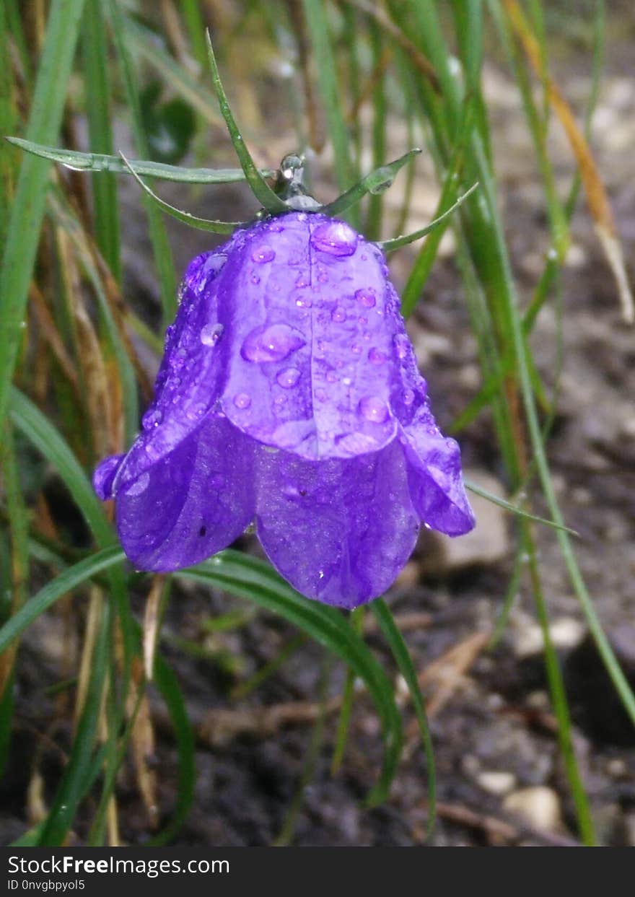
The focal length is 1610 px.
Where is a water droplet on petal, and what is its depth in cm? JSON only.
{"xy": [270, 343], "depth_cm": 8.6}
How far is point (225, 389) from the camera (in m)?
0.085
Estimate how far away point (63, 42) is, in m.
0.093
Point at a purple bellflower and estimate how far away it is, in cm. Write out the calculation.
Position in the image: (290, 418)
Edge pixels: (287, 213), (303, 593)
Apparent size = sqrt((303 - 287)^2 + (593 - 213)^2) = 380 px
Physical size: about 2.1 cm
Depth = focal length * physical size / apparent size = 1610 * 2.1 / 380 = 8.9 cm
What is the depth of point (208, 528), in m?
0.092
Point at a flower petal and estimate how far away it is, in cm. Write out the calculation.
Position in the image: (309, 338)
Edge pixels: (292, 213), (327, 457)
Apparent size = sqrt((327 - 292)^2 + (457 - 213)^2) = 246 px
Physical size: about 1.3 cm
Depth = focal length * physical size / apparent size = 1610 * 1.3 / 246 = 8.5 cm
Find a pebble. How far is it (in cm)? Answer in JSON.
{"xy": [535, 807], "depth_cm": 13.2}
